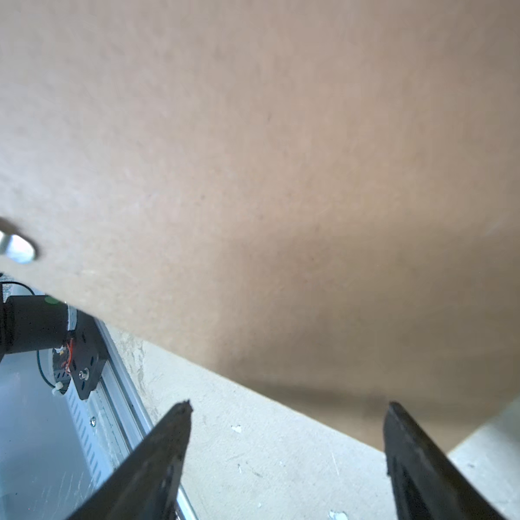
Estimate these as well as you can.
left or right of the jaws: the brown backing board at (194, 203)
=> Left.
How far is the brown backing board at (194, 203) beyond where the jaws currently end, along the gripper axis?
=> 0.6 cm.
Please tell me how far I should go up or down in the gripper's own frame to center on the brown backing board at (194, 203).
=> Up: 6.7 cm.
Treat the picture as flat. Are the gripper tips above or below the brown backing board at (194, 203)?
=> Below.
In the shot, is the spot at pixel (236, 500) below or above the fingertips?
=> Below.
